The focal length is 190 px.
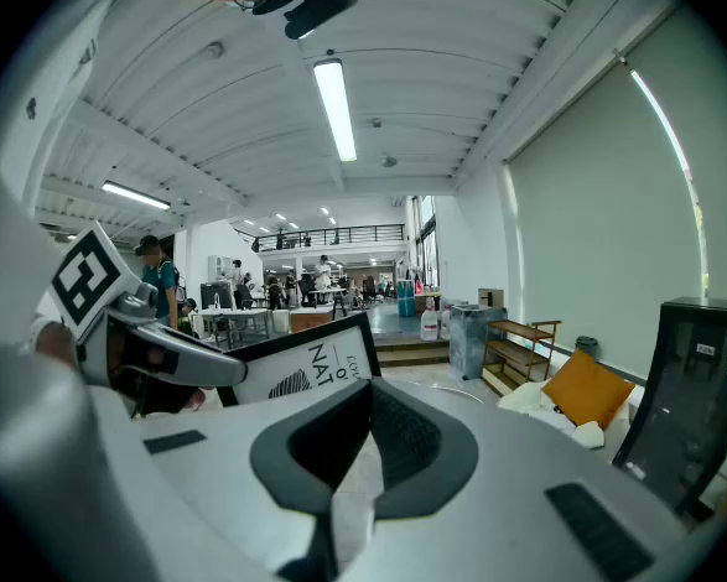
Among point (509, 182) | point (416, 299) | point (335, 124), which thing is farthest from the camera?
point (416, 299)

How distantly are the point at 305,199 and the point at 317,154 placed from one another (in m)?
0.949

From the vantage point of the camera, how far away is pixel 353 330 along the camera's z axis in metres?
0.258

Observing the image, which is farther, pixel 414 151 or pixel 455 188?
pixel 455 188

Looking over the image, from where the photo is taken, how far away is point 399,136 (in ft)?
6.019

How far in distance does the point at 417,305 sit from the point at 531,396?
3573 mm

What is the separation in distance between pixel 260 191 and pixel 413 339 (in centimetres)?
361.2

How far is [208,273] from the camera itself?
432.5 centimetres

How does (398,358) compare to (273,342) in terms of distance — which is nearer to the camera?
(273,342)

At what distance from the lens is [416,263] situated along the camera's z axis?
5698mm

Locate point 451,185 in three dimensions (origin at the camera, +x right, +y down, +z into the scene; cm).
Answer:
(147.8, -181.5, 273.7)

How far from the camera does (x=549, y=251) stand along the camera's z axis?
1.295 metres

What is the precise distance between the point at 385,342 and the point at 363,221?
13.677ft

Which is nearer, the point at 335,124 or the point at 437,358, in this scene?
the point at 335,124

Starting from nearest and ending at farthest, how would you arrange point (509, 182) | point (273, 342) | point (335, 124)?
point (273, 342) → point (335, 124) → point (509, 182)

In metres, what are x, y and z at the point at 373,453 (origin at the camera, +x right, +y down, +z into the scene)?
(0.053, 1.139, 1.065)

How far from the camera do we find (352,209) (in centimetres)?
564.1

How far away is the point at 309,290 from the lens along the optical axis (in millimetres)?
4089

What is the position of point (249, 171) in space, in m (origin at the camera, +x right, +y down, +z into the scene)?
(-1.673, -1.719, 2.231)

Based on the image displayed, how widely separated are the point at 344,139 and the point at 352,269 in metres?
4.754

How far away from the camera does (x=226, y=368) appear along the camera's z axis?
141 millimetres

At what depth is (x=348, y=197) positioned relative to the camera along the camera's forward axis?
292.3 cm

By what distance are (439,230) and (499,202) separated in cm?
218.6
